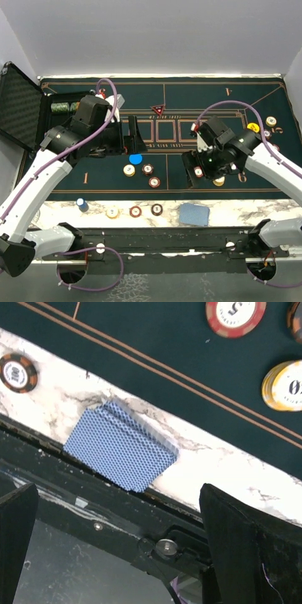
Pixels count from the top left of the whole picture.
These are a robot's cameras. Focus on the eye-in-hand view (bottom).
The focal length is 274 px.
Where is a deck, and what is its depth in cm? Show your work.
Pixel: (122, 452)
Opposite edges: (80, 418), (162, 471)
Apparent size = sqrt((162 - 80)**2 + (471 - 418)**2) = 98 px
Actual size ~ 10.0 cm
Depth = focal length * actual size / apparent size = 274 * 10.0 / 98 = 28.0 cm
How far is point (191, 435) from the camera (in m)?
0.275
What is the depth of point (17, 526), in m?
0.120
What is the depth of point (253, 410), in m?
0.246
